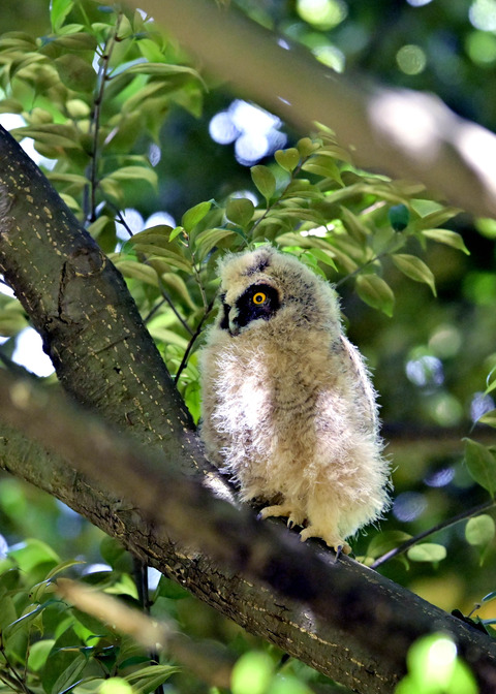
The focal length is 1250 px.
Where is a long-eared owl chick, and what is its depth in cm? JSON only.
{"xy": [291, 399], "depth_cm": 91.7}
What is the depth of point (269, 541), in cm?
81.3
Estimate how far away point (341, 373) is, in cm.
92.9
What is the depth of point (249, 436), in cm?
91.8
